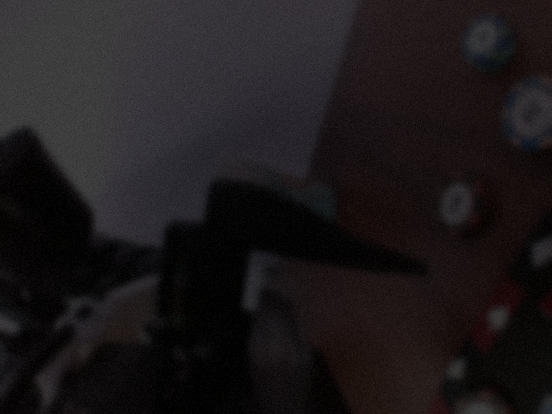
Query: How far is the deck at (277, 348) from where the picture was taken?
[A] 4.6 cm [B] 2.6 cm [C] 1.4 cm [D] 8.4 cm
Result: D
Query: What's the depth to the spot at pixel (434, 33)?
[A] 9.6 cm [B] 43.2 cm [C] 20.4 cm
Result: C
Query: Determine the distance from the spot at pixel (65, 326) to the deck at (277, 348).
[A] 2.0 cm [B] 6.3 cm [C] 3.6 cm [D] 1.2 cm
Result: B
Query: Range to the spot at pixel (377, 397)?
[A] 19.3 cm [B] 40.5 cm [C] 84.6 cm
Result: A
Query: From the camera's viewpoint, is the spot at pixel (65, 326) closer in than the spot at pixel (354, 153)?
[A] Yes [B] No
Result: A
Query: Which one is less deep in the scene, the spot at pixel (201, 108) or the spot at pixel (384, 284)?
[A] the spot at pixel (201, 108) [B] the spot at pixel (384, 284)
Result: B
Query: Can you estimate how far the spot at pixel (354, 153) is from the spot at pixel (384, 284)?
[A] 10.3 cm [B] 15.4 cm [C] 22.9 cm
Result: B
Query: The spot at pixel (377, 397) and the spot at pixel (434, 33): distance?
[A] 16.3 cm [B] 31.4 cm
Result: B
